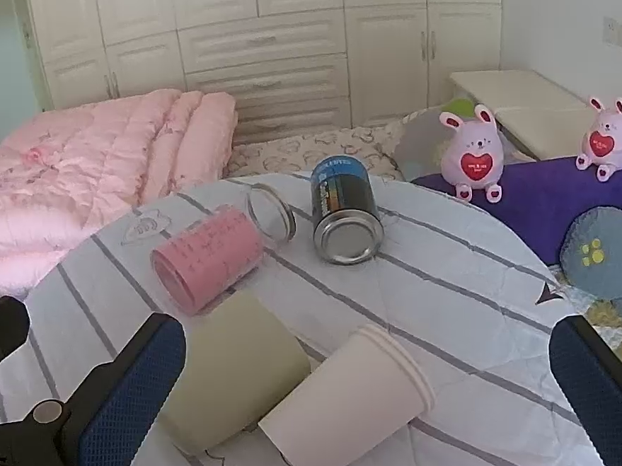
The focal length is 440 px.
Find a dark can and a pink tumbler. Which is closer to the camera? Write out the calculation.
Dark can: at (343, 210), depth ≈ 39.6 cm
Pink tumbler: at (209, 256), depth ≈ 35.9 cm
Depths: 35.9 < 39.6
Closer: pink tumbler
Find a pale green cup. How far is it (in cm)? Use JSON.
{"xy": [232, 380], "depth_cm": 24.9}
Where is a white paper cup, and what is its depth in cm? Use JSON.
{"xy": [349, 401], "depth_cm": 23.3}
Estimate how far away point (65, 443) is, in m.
0.06
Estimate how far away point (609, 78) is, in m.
1.29
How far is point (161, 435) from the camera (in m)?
0.26
